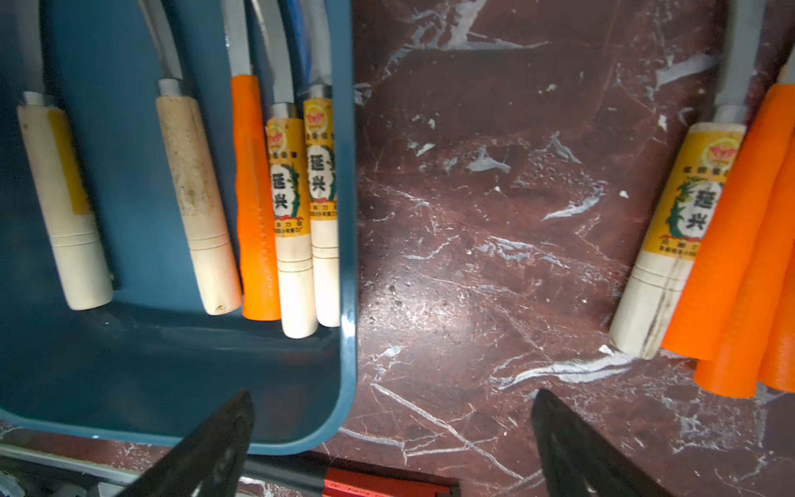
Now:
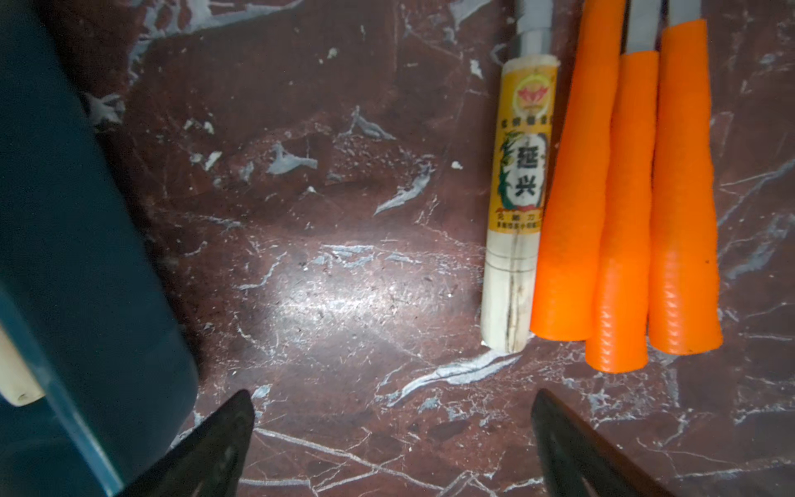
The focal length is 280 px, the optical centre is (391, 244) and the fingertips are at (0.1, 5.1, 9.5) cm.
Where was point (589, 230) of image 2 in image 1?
[735, 268]
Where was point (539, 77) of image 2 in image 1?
[732, 140]
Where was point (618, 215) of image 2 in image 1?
[760, 262]
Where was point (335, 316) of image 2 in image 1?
[480, 298]
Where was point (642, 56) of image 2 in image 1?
out of view
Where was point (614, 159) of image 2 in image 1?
[768, 216]
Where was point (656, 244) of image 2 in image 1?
[785, 293]
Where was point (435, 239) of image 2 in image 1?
[587, 251]
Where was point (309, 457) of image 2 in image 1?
[412, 421]
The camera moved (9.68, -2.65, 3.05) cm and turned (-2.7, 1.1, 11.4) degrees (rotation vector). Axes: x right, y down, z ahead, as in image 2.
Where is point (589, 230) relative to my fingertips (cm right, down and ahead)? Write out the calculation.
Match in image 1: (735, 268)
Lens distortion: small
Corrected for the turn = (735, 268) rotated by (2.7, -1.1, -11.4) degrees = (719, 188)
Parallax in x = 719 − 589 = 130 px
Pixels from centre = 719 − 391 = 328 px
Depth = (focal length × move right − pixels from centre × move ahead) / parallax = (280 × 9.68 − 328 × 3.05) / 130 = (2710.4 − 1000.4) / 130 = 1710 / 130 = 13.2 cm
Right of the camera = (x − centre x) × depth / focal length = (589 − 391) × 13.2 / 280 = 9.3 cm
Down from the camera = (y − centre y) × depth / focal length = (230 − 244) × 13.2 / 280 = -0.7 cm
Offset = (right, down, depth) − fingertips = (9.3, -0.7, 13.2) − (0.1, 5.1, 9.5) = (9.2, -5.8, 3.7) cm
If I closed now, would that point be between the fingertips? no
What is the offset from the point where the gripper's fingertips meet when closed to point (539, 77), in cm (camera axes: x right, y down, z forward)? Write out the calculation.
Match in image 1: (732, 140)
Lens distortion: small
Corrected for the turn = (732, 140) rotated by (2.7, -1.1, -11.4) degrees = (699, 62)
Parallax in x = 699 − 539 = 160 px
Pixels from centre = 699 − 391 = 308 px
Depth = (focal length × move right − pixels from centre × move ahead) / parallax = (280 × 9.68 − 308 × 3.05) / 160 = (2710.4 − 939.4) / 160 = 1771 / 160 = 11.1 cm
Right of the camera ≈ 5.9 cm
Down from the camera ≈ -6.2 cm
Offset = (right, down, depth) − fingertips = (5.9, -6.2, 11.1) − (0.1, 5.1, 9.5) = (5.8, -11.3, 1.6) cm
If I closed now, would that point be between the fingertips? no
